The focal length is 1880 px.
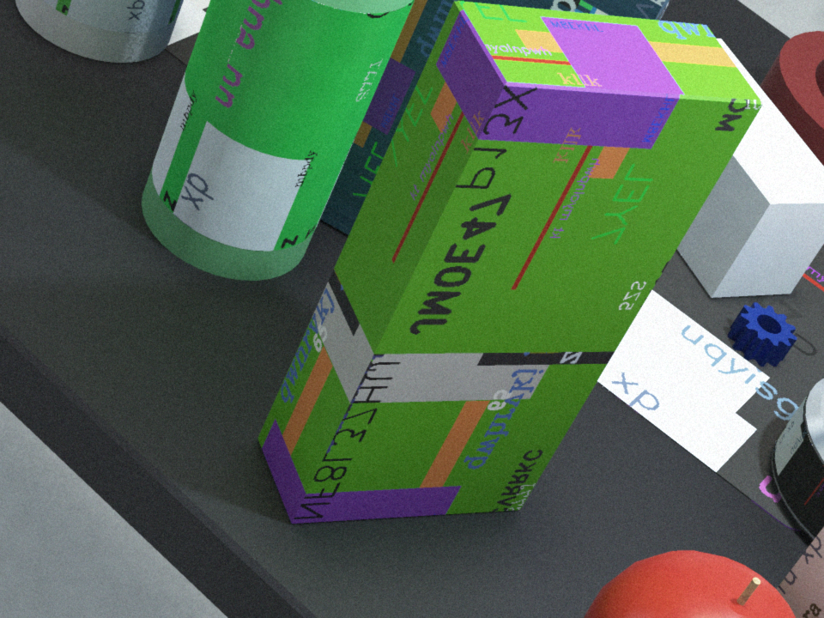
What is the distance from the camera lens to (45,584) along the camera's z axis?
1.62 m

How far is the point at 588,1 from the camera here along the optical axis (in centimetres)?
63.7

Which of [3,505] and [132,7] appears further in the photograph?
[3,505]

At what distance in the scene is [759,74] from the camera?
0.94 meters

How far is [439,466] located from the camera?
2.004 feet

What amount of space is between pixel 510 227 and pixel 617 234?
3.9 centimetres

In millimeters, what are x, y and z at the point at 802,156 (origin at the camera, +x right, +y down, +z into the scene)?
(163, -64, 782)

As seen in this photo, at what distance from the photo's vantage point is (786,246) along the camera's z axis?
0.78 m

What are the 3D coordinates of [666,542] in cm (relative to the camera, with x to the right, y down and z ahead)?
(9.0, 8.2, 66.4)

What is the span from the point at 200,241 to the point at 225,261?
0.01 m

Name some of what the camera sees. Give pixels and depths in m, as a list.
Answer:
- box (500,258): 0.545 m

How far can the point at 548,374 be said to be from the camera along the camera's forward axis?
0.59m

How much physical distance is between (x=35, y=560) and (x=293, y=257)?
101.0 centimetres

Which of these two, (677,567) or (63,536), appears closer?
(677,567)

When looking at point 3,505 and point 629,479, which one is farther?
point 3,505

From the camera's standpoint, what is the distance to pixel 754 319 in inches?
29.93

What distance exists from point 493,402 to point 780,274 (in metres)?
0.24

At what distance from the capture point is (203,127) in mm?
649
